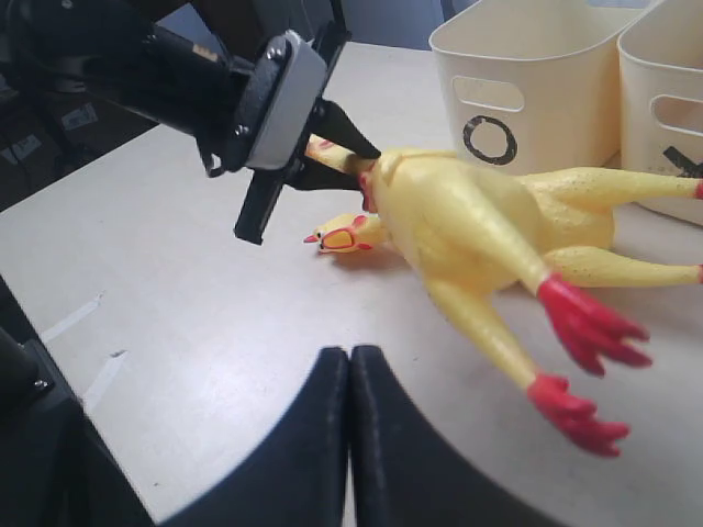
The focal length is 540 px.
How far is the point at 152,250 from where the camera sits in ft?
2.158

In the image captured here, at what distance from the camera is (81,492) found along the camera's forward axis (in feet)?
1.379

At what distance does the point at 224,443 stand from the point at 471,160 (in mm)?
370

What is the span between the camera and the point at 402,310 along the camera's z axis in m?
0.471

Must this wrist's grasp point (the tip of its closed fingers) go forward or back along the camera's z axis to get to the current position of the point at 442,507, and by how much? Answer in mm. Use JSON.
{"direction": "back", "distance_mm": 59}

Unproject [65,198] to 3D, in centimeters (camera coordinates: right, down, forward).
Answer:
(-44.0, -6.6, 84.5)

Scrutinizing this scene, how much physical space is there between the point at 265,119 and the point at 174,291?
0.345 metres

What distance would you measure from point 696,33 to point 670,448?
391 mm

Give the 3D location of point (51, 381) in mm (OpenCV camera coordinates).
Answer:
(-279, 132, 511)

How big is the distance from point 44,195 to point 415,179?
769 mm

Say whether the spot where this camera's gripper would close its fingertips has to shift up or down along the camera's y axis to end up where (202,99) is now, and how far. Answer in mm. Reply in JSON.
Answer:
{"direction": "up", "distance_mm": 111}

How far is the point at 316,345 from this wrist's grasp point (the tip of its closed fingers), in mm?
352

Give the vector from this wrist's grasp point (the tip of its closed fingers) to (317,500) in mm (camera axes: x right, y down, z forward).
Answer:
(-3, -2, -57)

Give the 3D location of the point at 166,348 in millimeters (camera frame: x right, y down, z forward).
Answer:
(-173, 102, 513)

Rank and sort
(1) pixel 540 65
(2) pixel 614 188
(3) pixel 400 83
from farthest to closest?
(3) pixel 400 83
(1) pixel 540 65
(2) pixel 614 188

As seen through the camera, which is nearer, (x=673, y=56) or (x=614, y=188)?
(x=614, y=188)

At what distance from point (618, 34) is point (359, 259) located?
29.5cm

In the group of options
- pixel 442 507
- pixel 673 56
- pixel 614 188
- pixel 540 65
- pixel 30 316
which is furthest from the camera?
pixel 30 316

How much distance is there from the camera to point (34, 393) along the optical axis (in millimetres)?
500

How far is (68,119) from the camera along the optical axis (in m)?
1.887

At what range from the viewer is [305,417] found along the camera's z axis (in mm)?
86

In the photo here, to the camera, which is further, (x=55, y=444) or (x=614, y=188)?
(x=55, y=444)

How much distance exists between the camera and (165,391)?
47.2cm

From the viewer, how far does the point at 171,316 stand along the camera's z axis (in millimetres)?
549

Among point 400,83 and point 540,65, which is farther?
point 400,83

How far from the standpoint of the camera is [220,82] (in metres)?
0.304

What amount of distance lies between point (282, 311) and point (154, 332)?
0.135 meters
